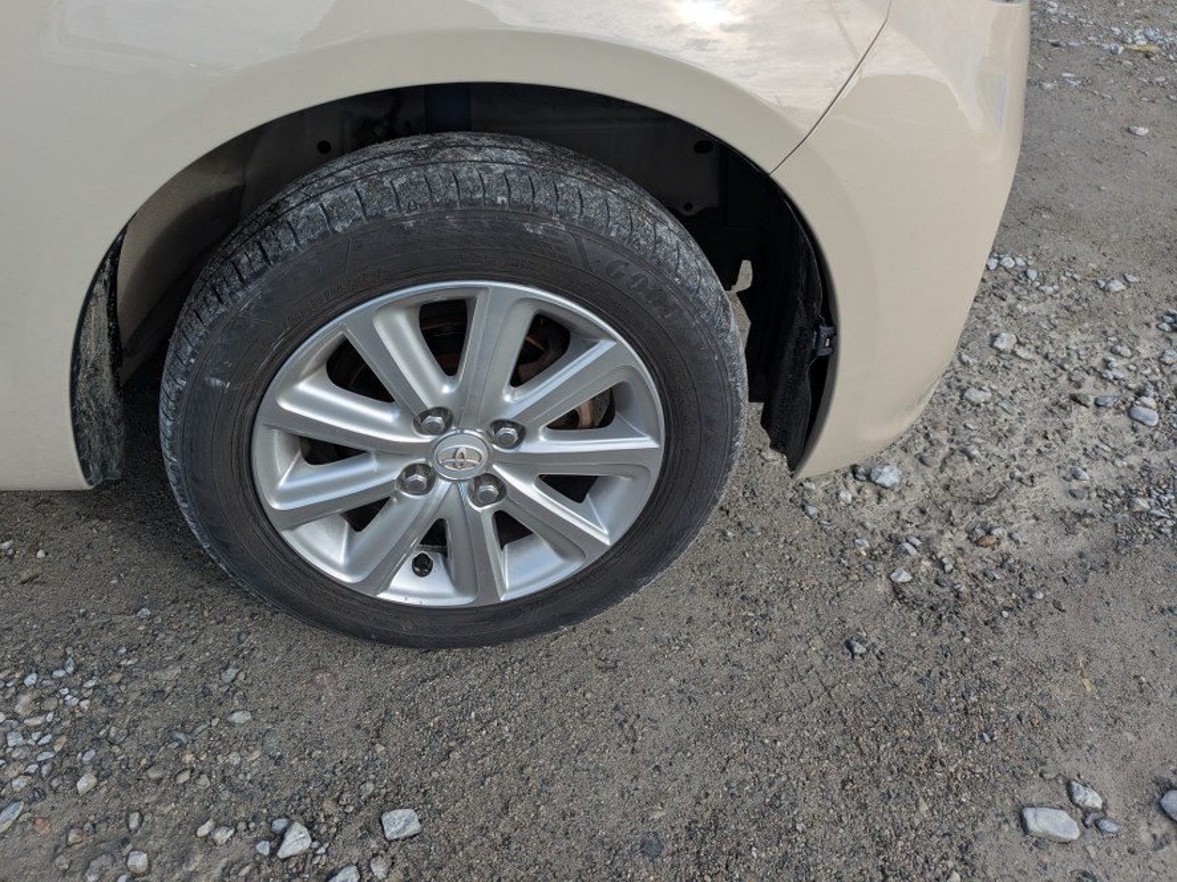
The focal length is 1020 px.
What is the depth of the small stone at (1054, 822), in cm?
96.0
